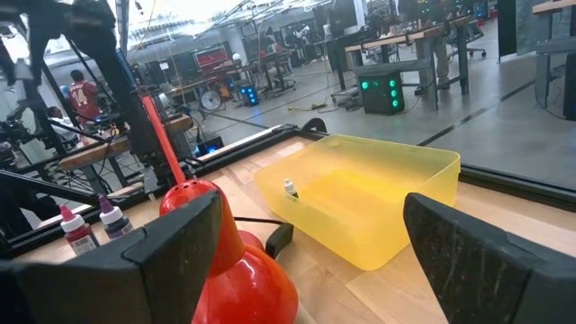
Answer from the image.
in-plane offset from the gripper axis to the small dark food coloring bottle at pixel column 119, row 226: 26 centimeters to the left, 18 centimeters down
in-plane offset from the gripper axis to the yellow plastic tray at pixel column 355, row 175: 11 centimeters to the right, 15 centimeters down
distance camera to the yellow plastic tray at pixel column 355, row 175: 52 centimeters
